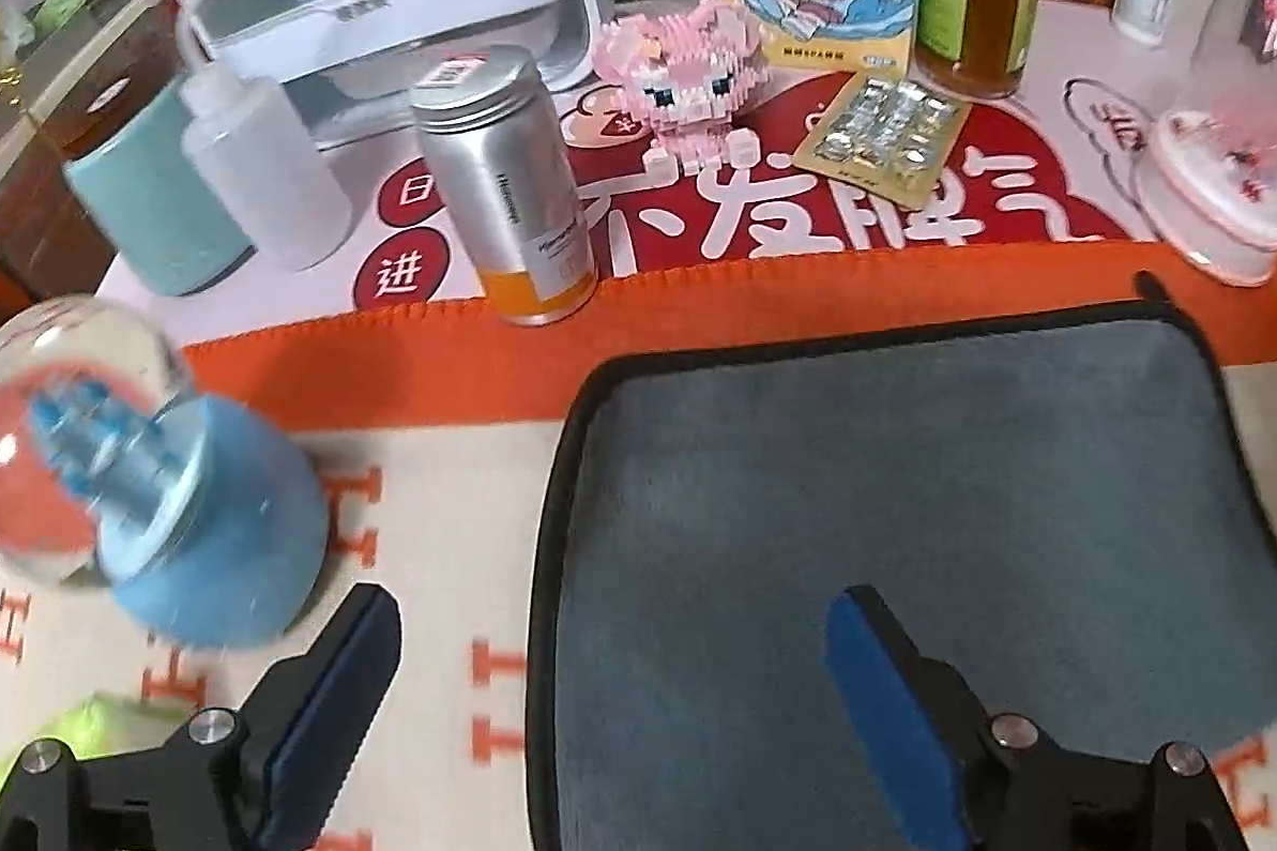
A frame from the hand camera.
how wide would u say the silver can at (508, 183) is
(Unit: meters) 0.050
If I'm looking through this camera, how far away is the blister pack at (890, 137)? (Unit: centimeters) 30.6
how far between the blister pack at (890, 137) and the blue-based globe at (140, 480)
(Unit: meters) 0.373
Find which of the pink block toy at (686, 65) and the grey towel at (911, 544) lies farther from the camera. pink block toy
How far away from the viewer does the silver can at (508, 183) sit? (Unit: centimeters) 22.8
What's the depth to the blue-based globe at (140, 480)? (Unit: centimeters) 18.0
